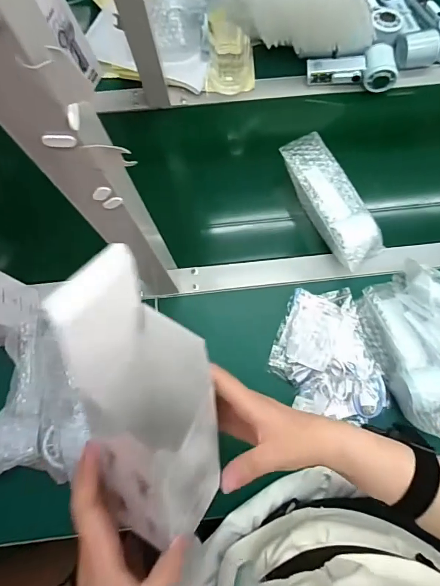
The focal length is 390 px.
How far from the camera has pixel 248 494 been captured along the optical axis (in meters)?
0.479

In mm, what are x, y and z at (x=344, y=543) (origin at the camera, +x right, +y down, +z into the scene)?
(111, 222, 357)

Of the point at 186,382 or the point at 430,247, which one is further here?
the point at 430,247

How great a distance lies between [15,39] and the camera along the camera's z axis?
0.167 meters

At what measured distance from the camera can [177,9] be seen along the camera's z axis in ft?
2.123

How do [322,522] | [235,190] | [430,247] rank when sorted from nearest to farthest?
1. [322,522]
2. [430,247]
3. [235,190]

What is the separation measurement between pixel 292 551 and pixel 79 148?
1.230ft

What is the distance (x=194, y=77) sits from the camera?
0.664 meters

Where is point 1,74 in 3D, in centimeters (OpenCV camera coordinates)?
(-10.1, -10.2, 18.3)

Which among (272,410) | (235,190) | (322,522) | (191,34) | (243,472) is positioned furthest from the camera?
(235,190)

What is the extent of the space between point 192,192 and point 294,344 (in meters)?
0.568

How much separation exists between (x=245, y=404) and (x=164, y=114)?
715mm

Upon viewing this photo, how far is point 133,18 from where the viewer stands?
0.506 meters

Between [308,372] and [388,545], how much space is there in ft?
0.740

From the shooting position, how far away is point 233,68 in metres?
0.618

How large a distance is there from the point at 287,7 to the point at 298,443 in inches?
23.90

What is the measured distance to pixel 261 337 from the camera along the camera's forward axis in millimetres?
631

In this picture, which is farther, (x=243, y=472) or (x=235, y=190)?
(x=235, y=190)

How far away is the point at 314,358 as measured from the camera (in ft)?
1.771

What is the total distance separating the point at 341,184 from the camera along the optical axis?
0.560 meters

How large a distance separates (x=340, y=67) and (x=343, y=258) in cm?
35.8

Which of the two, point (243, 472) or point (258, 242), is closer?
point (243, 472)

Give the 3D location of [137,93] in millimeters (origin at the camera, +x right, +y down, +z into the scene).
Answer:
(-148, -361, 694)
